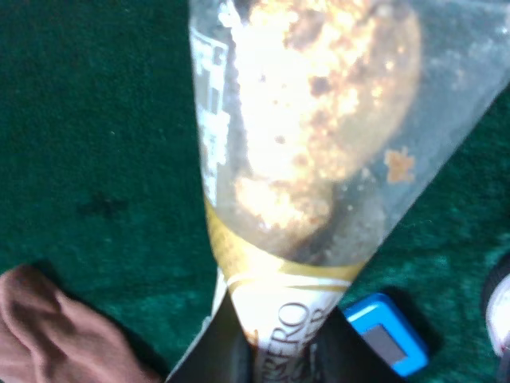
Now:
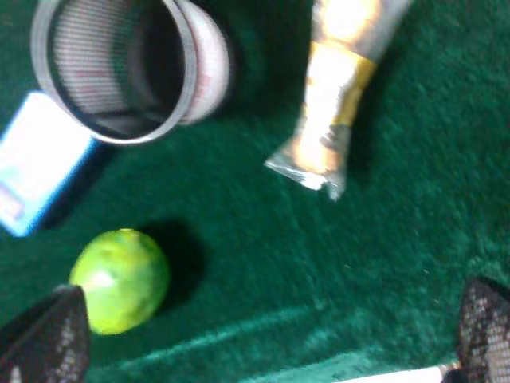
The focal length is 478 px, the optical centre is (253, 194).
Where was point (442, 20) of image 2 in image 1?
out of view
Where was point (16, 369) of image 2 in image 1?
on the gripper
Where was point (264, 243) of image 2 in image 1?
out of view
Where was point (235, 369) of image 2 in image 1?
out of view
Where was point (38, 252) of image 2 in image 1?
out of view
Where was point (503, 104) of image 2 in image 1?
out of view
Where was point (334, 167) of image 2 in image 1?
out of view
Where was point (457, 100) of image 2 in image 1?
out of view
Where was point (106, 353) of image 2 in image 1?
out of view
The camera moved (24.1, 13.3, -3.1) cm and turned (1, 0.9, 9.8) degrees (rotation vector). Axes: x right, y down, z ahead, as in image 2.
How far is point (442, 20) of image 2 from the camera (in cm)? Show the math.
Match in image 1: out of view, so can't triangulate
Estimated depth ≈ 29.5 cm
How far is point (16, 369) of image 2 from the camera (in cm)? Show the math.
Match in image 1: it moves with the camera, so can't triangulate
Estimated depth ≈ 8.3 cm
